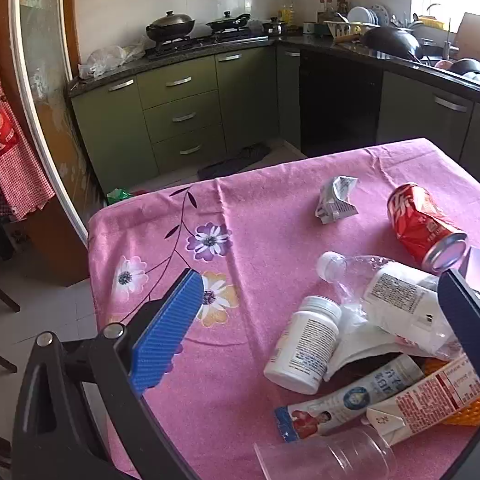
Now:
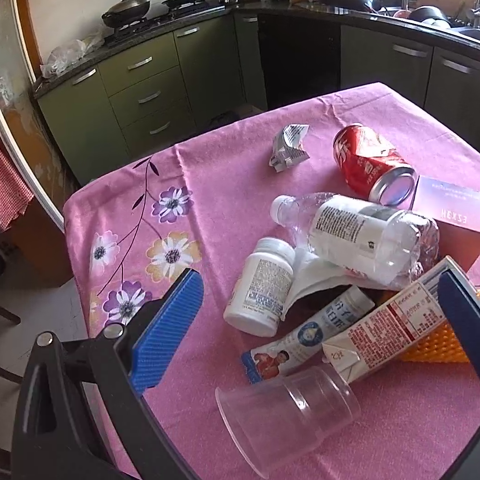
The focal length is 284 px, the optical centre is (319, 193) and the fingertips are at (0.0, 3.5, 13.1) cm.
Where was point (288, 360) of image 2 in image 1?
[330, 420]
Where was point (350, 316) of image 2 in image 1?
[399, 384]
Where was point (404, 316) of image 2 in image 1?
[451, 386]
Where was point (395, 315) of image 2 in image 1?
[442, 385]
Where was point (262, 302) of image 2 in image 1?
[309, 362]
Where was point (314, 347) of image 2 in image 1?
[358, 410]
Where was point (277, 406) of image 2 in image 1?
[321, 465]
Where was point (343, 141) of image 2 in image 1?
[399, 203]
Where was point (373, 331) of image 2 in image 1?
[420, 399]
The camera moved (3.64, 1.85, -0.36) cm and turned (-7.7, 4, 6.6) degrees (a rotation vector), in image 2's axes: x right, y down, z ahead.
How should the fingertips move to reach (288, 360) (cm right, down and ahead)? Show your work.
In image 1: (330, 420)
Lens distortion: too large to triangulate
Estimated depth ≈ 18.5 cm
Right of the camera ≈ -2.3 cm
Down from the camera ≈ 12.4 cm
Offset = (right, down, depth) - fingertips = (-2.3, 12.4, 18.5) - (0.0, 3.5, 13.1) = (-2.3, 8.9, 5.4) cm
Between the fingers? no
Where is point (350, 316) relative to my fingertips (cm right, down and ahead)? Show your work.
In image 1: (399, 384)
Lens distortion: too large to triangulate
Estimated depth ≈ 18.4 cm
Right of the camera ≈ 2.2 cm
Down from the camera ≈ 8.5 cm
Offset = (right, down, depth) - fingertips = (2.2, 8.5, 18.4) - (0.0, 3.5, 13.1) = (2.2, 5.0, 5.3) cm
Between the fingers? no
